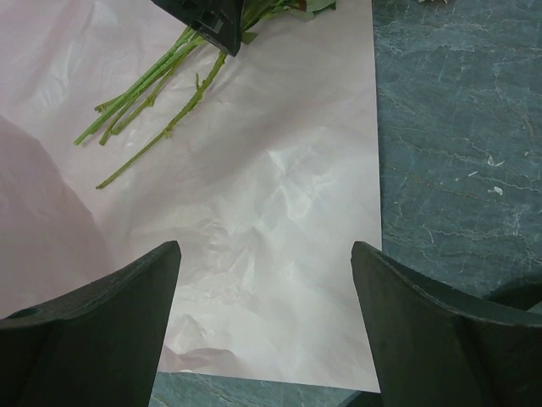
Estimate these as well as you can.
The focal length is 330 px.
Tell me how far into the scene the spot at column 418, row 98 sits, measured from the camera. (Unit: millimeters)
302
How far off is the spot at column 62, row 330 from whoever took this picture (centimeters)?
6.5
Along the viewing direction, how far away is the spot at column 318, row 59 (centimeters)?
33.5
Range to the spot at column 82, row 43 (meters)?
0.434
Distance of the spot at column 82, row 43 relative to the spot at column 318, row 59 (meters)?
0.320
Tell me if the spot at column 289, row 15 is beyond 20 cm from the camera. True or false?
true
